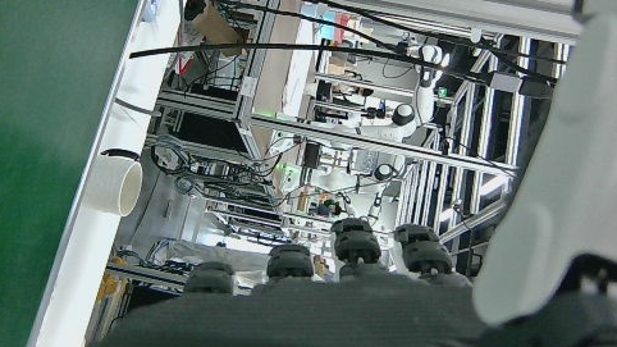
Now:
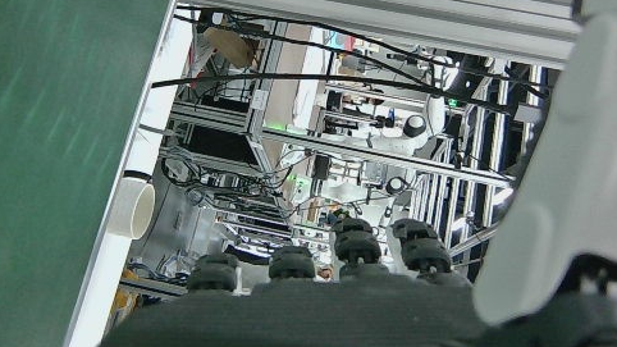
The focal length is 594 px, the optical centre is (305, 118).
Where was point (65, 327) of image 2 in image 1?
[51, 267]
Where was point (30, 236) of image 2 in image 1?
[15, 169]
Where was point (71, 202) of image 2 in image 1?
[55, 143]
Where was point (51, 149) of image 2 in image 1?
[36, 86]
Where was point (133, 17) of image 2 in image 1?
out of view
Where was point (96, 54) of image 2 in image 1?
out of view
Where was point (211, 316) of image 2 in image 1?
on the gripper
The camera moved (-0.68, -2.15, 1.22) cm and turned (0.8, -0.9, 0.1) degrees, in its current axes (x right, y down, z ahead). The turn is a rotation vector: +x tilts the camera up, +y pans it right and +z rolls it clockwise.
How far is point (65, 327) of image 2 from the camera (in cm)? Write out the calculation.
Match in image 1: (51, 267)
Lens distortion: small
Corrected for the turn = (51, 267) rotated by (-0.8, 0.9, -0.1) degrees = (61, 275)
Parallax in y = 275 - 327 = -52 px
Pixels from centre = 275 - 118 = 157 px
Depth = (focal length * move down - pixels from centre * move ahead) / parallax = (594 * (-2.15) - 157 * 1.22) / (-52) = (-1277.1 - 191.54) / (-52) = -1468.64 / (-52) = 28.2 cm
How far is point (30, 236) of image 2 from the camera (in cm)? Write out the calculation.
Match in image 1: (15, 169)
Lens distortion: small
Corrected for the turn = (15, 169) rotated by (-0.8, 0.9, -0.1) degrees = (26, 177)
Parallax in y = 177 - 236 = -59 px
Pixels from centre = 177 - 118 = 59 px
Depth = (focal length * move down - pixels from centre * move ahead) / parallax = (594 * (-2.15) - 59 * 1.22) / (-59) = (-1277.1 - 71.98) / (-59) = -1349.08 / (-59) = 22.9 cm
